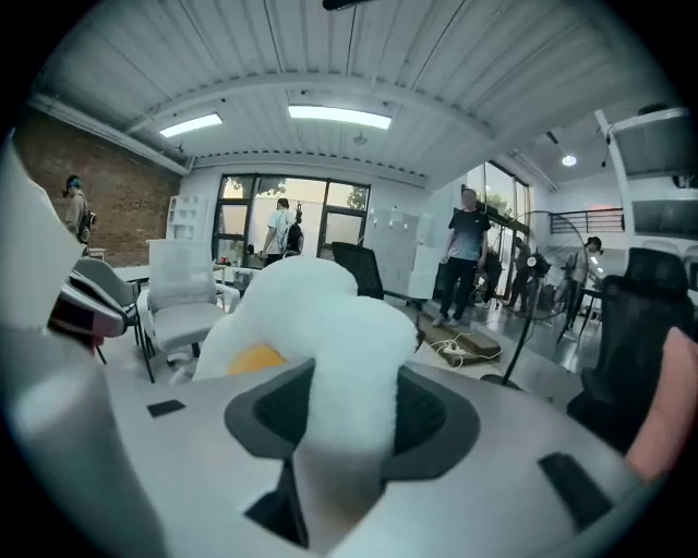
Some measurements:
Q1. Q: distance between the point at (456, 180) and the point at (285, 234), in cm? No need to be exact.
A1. It comes to 415 cm.

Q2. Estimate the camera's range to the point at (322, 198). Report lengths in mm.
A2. Looks like 3437 mm.

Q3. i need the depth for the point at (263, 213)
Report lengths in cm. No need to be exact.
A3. Roughly 334 cm from the viewpoint.

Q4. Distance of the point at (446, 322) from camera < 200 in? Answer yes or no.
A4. yes

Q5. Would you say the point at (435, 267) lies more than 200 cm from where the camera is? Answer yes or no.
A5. yes

